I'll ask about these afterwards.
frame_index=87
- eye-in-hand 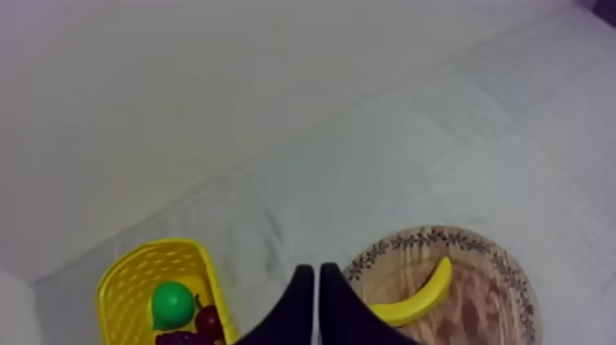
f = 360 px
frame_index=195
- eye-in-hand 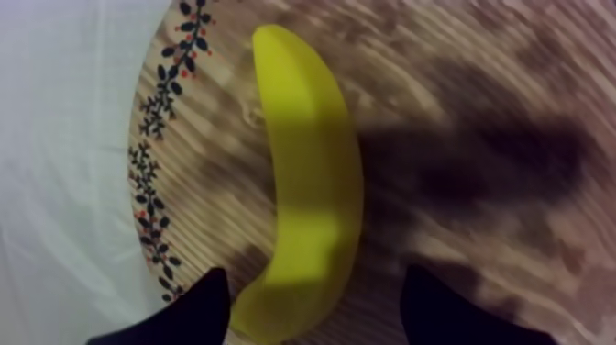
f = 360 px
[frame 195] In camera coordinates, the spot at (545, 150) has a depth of 0.134 meters.
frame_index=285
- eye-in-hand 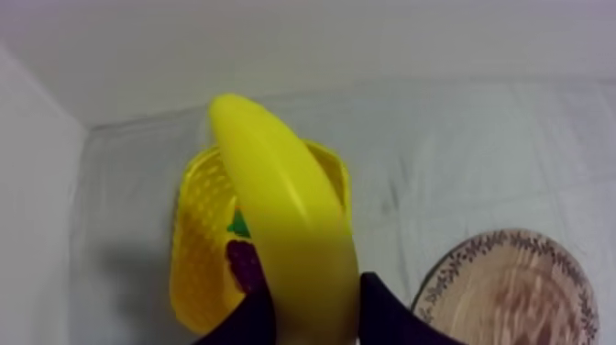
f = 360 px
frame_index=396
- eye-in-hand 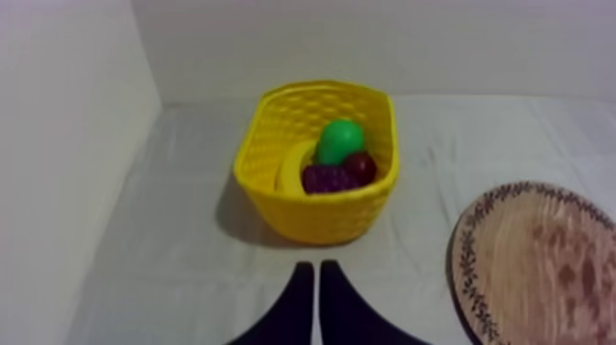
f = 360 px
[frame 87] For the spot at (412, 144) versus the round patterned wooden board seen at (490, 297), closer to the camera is the round patterned wooden board seen at (490, 297).
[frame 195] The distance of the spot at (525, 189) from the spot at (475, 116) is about 0.042 meters.
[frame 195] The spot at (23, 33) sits 0.238 meters from the camera.
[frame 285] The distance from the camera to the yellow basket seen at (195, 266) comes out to 0.371 meters.
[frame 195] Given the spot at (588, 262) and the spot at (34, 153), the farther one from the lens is the spot at (34, 153).
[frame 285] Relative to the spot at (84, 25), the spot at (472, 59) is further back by 0.143 meters.
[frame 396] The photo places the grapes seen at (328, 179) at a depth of 0.458 meters.
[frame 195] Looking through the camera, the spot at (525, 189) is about 0.142 meters away.
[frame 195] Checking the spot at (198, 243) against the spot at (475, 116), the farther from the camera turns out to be the spot at (198, 243).
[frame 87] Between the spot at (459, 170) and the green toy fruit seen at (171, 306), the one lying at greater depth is the spot at (459, 170).
